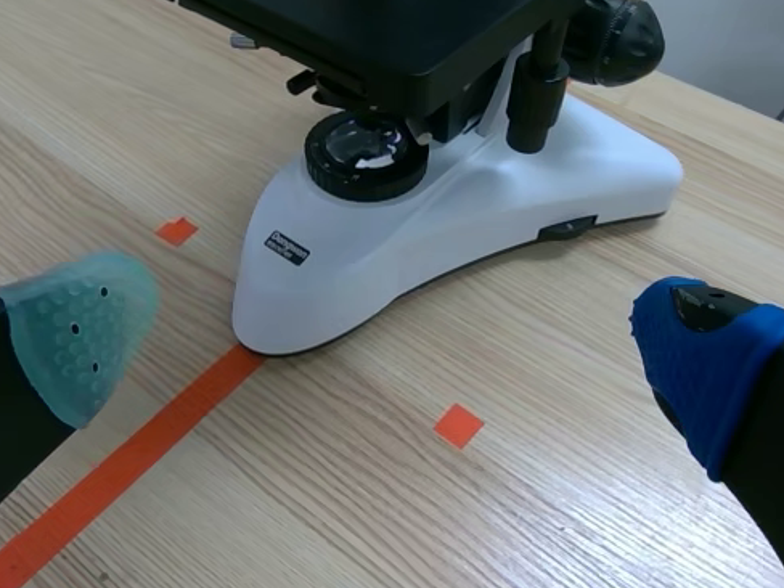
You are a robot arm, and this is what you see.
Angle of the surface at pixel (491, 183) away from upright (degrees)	56°
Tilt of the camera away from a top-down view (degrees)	38°
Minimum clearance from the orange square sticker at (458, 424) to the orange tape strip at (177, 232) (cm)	19.9 cm
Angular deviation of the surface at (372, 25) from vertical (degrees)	89°
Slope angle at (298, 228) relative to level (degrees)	28°
